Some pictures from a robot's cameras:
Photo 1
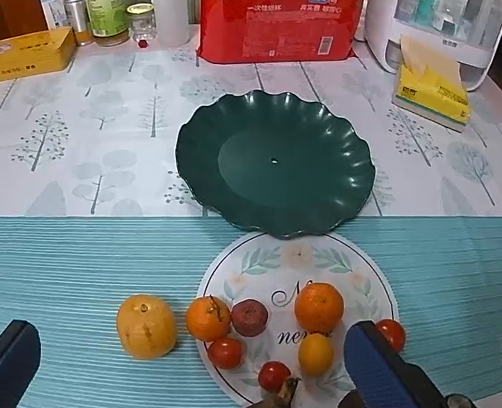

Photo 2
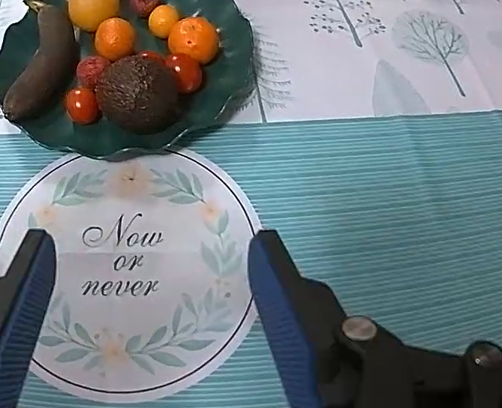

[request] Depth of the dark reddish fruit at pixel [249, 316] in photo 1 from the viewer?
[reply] around 306 mm
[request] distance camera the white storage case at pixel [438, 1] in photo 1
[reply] around 577 mm
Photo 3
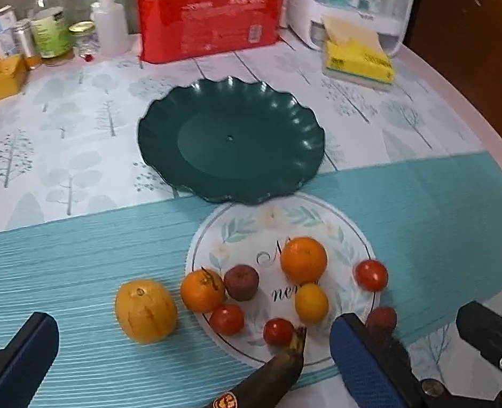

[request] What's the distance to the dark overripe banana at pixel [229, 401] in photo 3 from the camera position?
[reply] around 218 mm
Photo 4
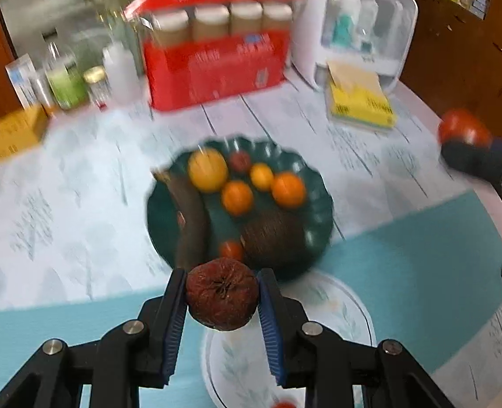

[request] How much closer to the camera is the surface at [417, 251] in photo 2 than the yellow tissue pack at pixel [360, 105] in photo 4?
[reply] 118 mm
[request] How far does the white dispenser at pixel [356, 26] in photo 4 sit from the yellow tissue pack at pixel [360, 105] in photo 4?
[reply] around 225 mm
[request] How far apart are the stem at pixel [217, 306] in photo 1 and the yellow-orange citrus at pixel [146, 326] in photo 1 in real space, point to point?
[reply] around 63 mm
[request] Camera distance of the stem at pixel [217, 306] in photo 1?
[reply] around 300 mm
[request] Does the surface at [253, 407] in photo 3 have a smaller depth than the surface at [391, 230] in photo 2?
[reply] yep
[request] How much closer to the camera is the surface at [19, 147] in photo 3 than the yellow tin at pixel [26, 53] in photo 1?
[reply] 141 mm
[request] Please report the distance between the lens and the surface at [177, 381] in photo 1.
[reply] around 287 mm
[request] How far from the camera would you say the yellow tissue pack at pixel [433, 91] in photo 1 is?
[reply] around 532 mm
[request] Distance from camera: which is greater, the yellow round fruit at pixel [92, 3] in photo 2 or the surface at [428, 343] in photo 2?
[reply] the yellow round fruit at pixel [92, 3] in photo 2
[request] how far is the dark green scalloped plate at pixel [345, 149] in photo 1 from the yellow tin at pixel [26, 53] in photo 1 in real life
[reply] around 564 mm
